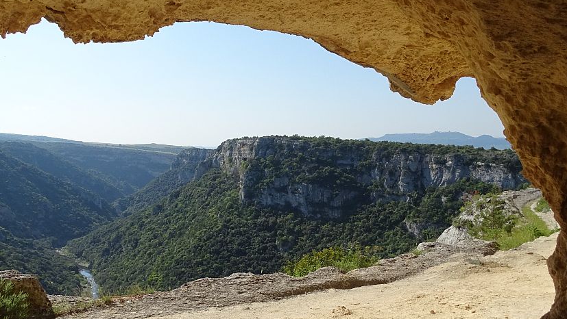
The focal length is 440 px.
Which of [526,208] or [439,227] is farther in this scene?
[439,227]

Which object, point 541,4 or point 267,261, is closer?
point 541,4

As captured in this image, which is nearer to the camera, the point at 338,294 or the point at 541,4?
the point at 541,4

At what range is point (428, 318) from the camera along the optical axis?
510cm

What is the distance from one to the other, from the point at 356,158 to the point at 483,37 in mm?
39134

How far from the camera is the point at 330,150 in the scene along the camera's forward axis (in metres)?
43.0

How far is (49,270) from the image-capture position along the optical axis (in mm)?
35838

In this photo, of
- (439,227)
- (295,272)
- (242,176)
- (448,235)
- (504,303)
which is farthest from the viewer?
(242,176)

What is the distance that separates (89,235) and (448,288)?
61631 millimetres

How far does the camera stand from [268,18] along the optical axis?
4542mm

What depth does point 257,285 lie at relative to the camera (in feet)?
26.7

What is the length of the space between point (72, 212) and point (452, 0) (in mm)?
74735

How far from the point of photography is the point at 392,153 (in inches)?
1544

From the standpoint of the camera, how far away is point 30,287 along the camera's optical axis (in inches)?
265

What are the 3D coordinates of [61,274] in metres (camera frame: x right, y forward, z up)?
(-19.07, 36.40, -9.86)

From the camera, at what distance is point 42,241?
187 ft

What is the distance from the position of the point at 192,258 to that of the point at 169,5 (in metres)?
30.8

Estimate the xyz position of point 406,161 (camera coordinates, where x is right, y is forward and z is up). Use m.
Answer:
(10.46, 37.65, -0.20)

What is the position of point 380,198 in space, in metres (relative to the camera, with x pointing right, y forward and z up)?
(8.20, 37.18, -3.32)

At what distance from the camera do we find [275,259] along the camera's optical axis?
104 ft

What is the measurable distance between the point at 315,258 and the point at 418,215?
2118 cm

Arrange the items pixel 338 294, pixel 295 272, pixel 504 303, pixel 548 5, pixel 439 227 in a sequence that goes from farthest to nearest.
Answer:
pixel 439 227, pixel 295 272, pixel 338 294, pixel 504 303, pixel 548 5

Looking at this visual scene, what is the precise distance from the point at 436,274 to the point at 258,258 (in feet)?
80.3
